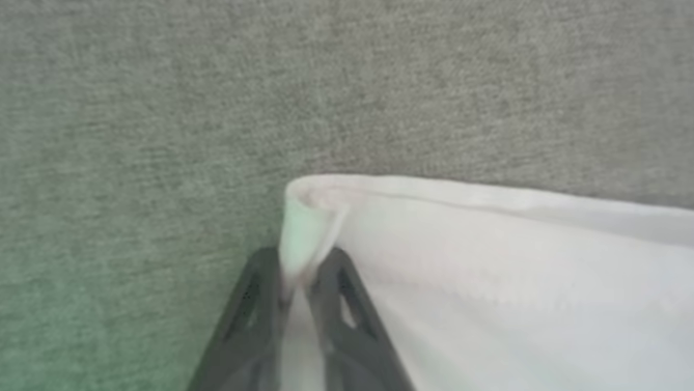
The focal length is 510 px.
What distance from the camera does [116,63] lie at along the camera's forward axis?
8.9 centimetres

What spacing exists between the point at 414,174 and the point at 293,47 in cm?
3.4

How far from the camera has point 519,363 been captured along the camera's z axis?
0.10m

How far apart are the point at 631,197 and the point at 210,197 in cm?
8.9

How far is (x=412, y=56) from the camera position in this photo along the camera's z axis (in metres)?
0.10

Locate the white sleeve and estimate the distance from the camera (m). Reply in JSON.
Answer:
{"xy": [580, 357], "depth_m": 0.107}

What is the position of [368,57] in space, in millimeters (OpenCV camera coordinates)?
(4, -27, 99)

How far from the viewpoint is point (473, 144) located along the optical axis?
0.10 meters

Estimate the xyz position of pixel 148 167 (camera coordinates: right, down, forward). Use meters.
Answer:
(-0.037, -0.005, 0.091)

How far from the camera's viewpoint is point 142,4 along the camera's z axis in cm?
8.9

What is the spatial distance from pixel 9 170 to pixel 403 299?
0.08m

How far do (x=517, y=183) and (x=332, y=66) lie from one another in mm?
46

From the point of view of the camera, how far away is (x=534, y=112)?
107mm

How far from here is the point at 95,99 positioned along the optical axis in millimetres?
89

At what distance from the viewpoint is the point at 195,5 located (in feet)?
0.30
